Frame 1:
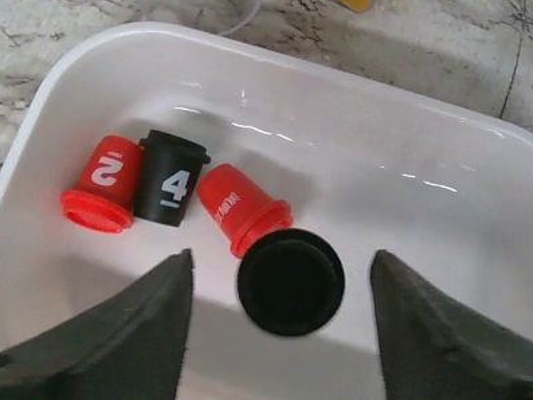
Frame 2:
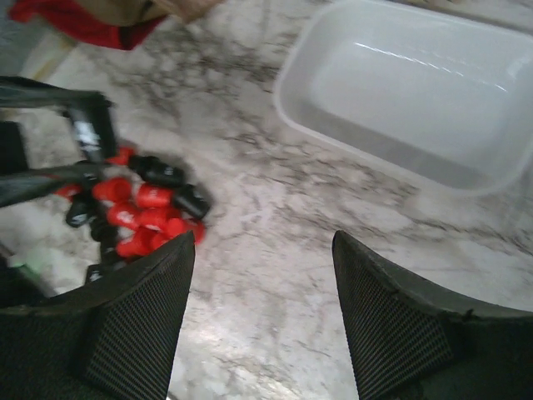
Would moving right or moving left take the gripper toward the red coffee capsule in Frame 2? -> left
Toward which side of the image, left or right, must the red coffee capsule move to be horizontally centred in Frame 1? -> right
